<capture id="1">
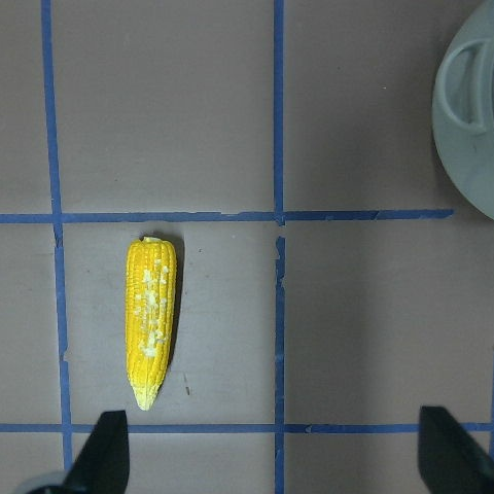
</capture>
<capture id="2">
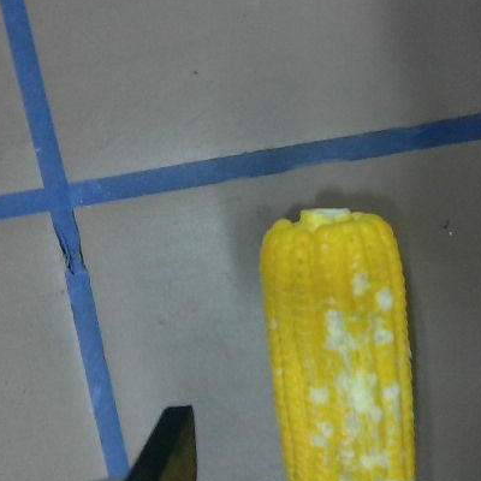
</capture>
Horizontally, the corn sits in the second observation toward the right.
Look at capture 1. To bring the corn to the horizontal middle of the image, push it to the right.
